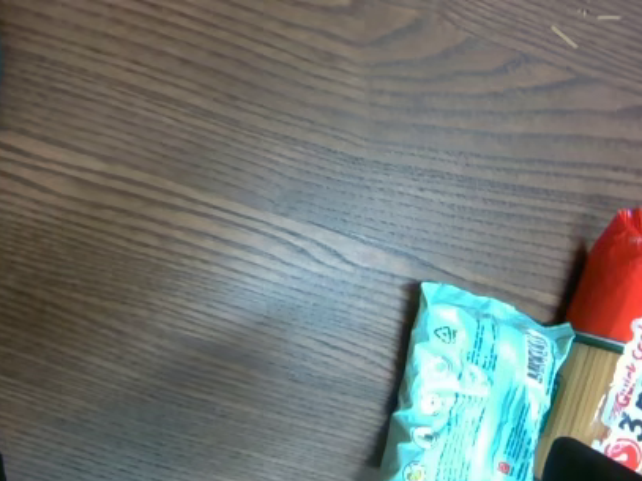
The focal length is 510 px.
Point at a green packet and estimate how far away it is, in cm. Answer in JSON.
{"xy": [486, 357], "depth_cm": 25.0}
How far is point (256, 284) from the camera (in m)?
0.264
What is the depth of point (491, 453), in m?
0.247
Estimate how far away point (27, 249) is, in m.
0.254
